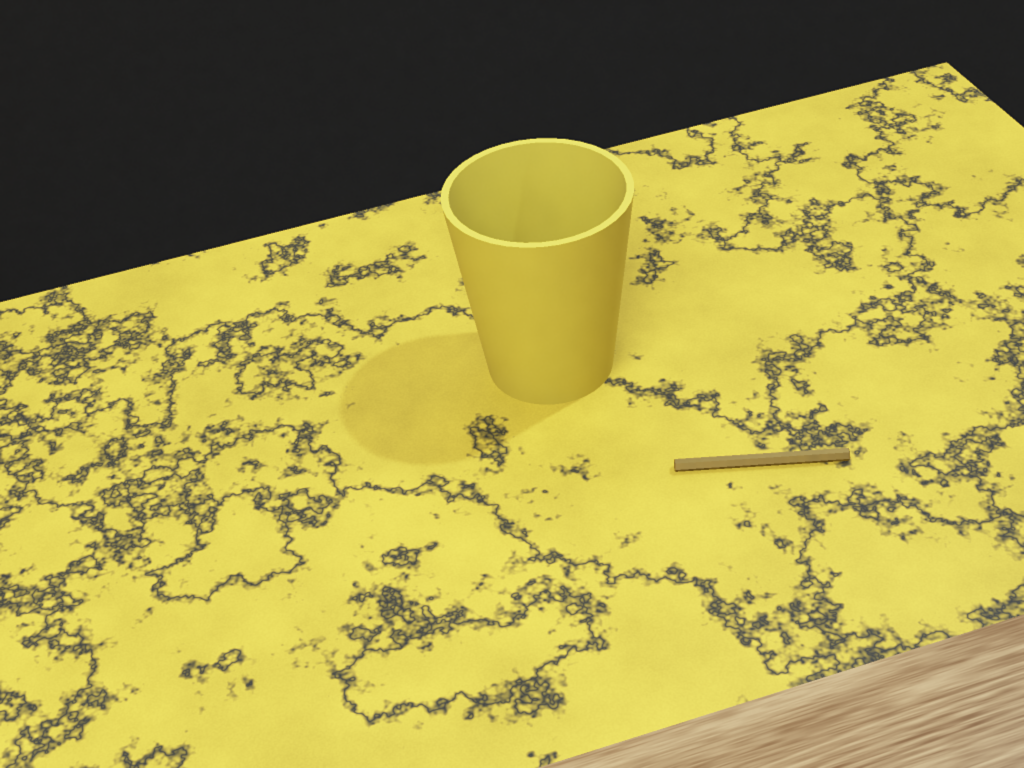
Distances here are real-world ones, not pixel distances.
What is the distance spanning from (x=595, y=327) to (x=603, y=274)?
0.088ft

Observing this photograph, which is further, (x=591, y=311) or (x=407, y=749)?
(x=591, y=311)

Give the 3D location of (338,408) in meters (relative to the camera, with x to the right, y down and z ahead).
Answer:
(-0.072, 0.010, 0.649)

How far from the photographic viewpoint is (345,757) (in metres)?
0.52

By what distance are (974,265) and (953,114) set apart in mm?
127

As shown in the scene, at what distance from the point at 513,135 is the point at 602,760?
83.51 inches

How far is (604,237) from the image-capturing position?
0.58 meters

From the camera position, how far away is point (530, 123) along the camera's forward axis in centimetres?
258.2

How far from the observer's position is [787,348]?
0.66m

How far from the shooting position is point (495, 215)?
640 millimetres

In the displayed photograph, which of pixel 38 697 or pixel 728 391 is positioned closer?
pixel 38 697

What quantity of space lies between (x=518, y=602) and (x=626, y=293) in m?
0.18

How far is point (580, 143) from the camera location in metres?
0.63

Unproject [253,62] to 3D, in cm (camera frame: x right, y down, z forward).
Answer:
(-46.9, -58.3, 281.5)

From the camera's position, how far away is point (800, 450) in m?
0.61

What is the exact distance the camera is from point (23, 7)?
3.06 meters

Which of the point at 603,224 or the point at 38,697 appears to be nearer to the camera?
the point at 38,697

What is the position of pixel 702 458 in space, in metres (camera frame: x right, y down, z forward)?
(0.074, 0.029, 0.603)

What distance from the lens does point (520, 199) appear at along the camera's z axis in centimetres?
64.2

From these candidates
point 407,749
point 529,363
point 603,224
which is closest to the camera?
point 407,749

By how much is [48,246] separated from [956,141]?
1904mm

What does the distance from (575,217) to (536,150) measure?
3.3 centimetres

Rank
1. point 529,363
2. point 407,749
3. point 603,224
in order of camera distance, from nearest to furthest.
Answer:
point 407,749 → point 603,224 → point 529,363
